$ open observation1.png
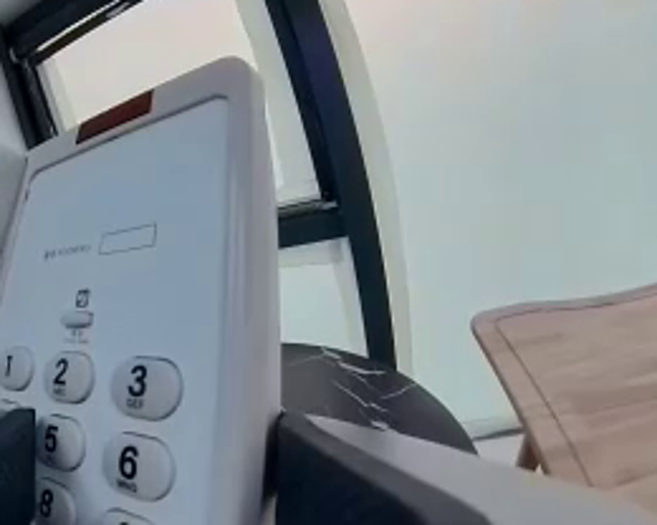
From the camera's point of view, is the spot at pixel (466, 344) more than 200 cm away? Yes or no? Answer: No
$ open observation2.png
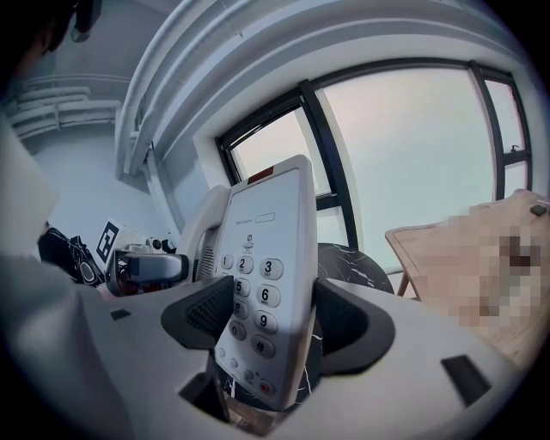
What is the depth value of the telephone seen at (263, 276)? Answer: 8.7 cm
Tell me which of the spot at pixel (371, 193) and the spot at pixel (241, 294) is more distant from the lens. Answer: The spot at pixel (371, 193)
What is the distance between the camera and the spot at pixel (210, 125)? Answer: 84.8 cm
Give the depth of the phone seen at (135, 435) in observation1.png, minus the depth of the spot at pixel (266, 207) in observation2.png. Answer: -2.4 cm
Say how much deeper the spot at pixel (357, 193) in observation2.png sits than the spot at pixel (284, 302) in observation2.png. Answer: 80.0 cm
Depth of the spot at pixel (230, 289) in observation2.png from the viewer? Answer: 8.9 cm
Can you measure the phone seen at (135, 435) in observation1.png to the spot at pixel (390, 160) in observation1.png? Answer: 102.2 cm
